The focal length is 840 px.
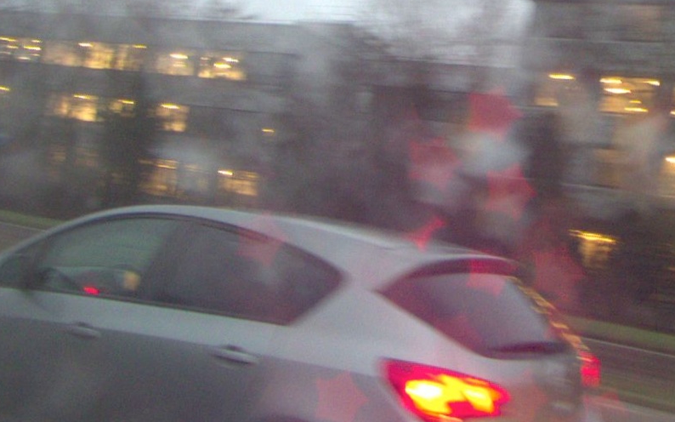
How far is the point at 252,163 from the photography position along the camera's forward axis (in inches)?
1215

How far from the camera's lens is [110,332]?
3.86 m

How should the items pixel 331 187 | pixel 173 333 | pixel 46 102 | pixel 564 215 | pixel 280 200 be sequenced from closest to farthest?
pixel 173 333, pixel 564 215, pixel 331 187, pixel 280 200, pixel 46 102

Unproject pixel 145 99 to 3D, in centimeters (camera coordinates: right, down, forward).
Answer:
(-765, -435, 3552)

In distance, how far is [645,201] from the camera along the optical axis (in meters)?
24.8

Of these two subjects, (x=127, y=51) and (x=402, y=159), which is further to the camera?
(x=127, y=51)

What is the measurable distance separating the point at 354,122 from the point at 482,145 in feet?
15.6

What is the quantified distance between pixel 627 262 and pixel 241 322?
21.2m

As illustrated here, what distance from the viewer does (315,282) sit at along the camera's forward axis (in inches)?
134

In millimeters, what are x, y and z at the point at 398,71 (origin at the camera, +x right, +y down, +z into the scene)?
(2118, -4543, 28602)

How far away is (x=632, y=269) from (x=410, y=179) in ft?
29.2

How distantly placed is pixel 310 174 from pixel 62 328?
28.3 metres

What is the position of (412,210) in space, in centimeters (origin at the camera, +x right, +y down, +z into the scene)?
(270, -2, 2964)

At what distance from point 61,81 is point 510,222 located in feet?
62.5

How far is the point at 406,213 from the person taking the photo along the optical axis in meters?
27.1

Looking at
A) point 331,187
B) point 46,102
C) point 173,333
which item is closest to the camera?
point 173,333

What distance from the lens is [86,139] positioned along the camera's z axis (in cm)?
3764

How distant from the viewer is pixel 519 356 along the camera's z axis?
282 centimetres

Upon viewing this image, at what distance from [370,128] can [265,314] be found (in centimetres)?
3049

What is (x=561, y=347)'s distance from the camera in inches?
111

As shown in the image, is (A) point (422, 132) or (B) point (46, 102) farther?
(B) point (46, 102)

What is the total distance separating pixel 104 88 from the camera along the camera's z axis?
1265 inches
